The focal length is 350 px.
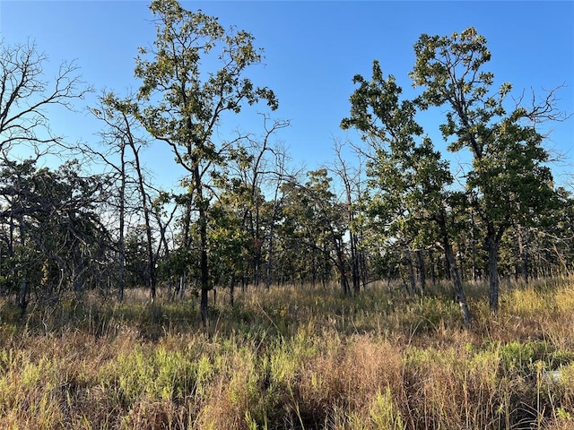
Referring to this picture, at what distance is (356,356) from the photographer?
4.30m

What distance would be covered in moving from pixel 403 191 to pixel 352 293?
22.9ft

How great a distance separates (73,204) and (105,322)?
278 centimetres

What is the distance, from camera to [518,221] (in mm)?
9703

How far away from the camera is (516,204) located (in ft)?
31.2

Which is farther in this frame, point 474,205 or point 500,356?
point 474,205

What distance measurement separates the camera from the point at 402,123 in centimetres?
888

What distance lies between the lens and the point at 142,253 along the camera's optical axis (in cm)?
684

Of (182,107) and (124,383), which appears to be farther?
(182,107)

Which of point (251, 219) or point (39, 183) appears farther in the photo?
point (251, 219)

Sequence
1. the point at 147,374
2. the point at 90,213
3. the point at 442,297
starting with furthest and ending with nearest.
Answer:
the point at 442,297 → the point at 90,213 → the point at 147,374

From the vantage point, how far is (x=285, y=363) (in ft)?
13.9

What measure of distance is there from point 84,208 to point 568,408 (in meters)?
7.17

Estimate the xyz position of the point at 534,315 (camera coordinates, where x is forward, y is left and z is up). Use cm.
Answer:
(812, -572, -233)

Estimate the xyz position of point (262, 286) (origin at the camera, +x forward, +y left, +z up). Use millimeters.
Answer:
(15414, 1080, -3123)

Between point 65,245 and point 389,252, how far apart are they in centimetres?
740

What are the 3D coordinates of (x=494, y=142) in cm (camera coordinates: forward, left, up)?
(984, -581, 202)

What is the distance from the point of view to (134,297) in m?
12.4

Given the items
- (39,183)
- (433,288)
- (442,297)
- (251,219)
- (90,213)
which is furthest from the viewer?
(251,219)

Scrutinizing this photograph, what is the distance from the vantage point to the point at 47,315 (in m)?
6.20

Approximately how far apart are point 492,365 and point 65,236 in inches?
264

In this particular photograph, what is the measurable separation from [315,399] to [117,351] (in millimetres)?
3132

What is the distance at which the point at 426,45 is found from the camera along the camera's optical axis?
1012cm
